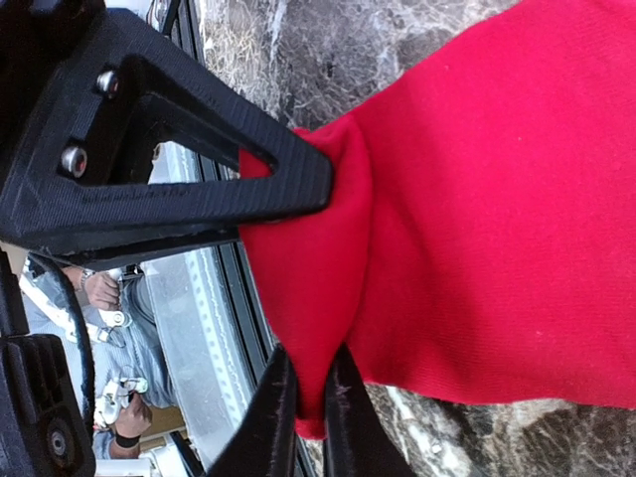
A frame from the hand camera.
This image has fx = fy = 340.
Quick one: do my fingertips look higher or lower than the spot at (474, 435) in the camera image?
Higher

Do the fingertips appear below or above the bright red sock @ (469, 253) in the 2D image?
Below

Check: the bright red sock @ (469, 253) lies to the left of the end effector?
No

